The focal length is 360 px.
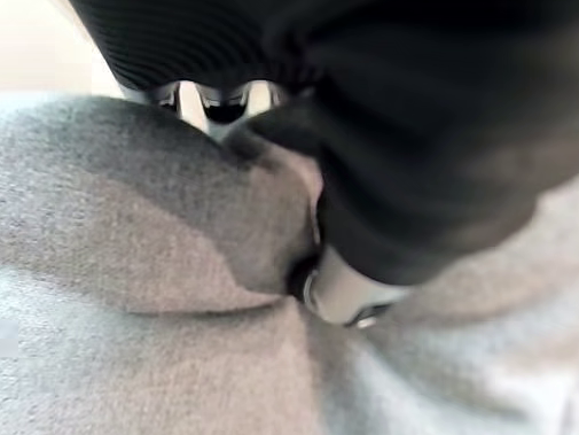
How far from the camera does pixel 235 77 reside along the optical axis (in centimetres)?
8.4

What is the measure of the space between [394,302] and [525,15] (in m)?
0.095

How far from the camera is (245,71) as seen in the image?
81 millimetres

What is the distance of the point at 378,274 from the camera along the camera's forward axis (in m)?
0.080

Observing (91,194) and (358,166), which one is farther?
(91,194)

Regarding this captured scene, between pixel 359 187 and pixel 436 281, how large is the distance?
79 millimetres

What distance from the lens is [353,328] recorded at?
11.0 cm

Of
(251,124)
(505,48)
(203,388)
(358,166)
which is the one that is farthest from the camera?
(251,124)

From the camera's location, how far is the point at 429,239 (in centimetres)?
6.7

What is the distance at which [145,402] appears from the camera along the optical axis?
0.083 meters

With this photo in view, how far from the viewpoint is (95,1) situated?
0.216ft

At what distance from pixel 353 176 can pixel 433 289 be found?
8.0 cm

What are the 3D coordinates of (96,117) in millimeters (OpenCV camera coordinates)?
(-53, -27, 101)

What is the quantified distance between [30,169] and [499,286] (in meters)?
0.148

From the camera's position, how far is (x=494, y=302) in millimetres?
125

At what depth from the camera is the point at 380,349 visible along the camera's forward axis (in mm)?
113

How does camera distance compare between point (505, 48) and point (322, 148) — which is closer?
point (505, 48)

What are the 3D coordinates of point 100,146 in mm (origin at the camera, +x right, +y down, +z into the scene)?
(-51, -19, 98)

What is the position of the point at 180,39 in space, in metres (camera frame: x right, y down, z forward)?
(-0.021, -0.035, 0.074)

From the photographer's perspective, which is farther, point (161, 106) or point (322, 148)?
point (161, 106)

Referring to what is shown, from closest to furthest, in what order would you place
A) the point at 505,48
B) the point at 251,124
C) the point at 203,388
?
the point at 505,48 < the point at 203,388 < the point at 251,124

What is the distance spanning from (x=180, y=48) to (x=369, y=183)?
4.8 centimetres

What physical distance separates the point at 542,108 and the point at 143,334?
3.55 inches
